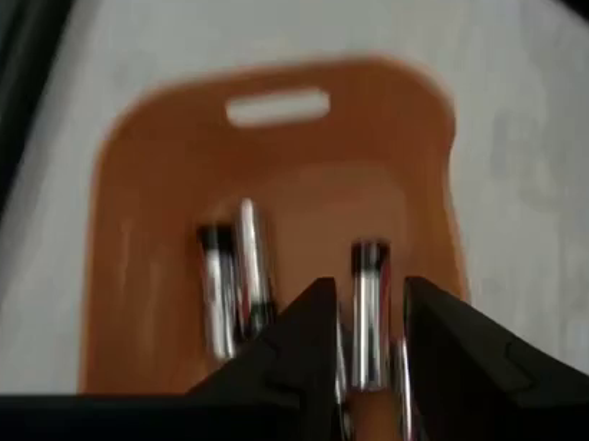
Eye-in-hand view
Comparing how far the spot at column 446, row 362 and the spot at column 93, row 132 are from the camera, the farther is the spot at column 93, row 132.
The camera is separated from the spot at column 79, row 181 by 7.8 inches.
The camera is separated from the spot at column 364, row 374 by 5.8 inches.
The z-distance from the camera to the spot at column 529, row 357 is 2.5 inches.
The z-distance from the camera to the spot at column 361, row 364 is 5.9 inches.
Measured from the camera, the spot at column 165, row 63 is 8.1 inches away.
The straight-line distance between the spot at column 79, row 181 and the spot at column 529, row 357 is 7.3 inches.
